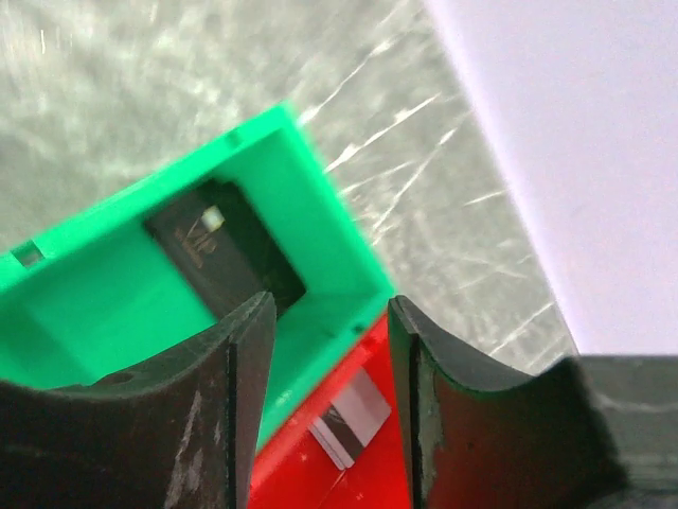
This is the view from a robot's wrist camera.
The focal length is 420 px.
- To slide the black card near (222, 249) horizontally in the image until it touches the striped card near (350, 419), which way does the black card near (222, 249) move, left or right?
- Right
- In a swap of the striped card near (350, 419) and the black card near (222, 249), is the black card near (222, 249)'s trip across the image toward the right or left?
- Right
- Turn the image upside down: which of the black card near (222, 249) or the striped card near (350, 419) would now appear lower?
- The black card
